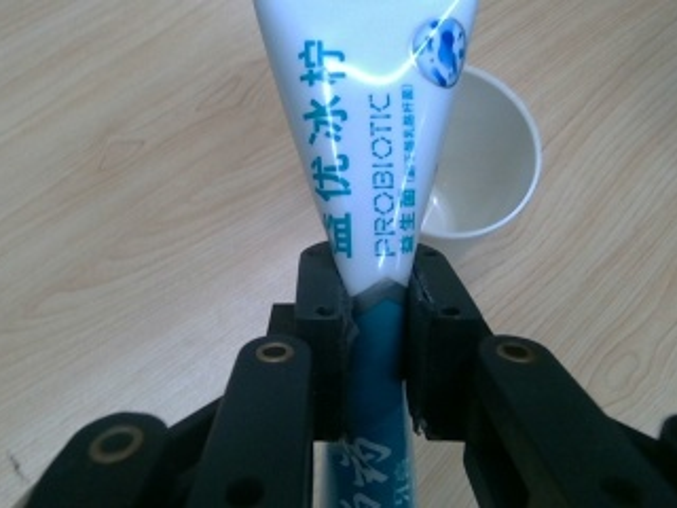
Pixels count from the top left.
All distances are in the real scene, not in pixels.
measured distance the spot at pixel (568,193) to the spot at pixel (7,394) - 33.4cm
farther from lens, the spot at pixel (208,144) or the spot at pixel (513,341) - the spot at pixel (208,144)
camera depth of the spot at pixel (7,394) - 22.9cm
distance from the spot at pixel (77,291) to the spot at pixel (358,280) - 21.7cm
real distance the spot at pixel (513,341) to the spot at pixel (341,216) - 3.6cm
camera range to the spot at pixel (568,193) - 28.4cm
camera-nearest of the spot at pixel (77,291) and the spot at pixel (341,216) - the spot at pixel (341,216)
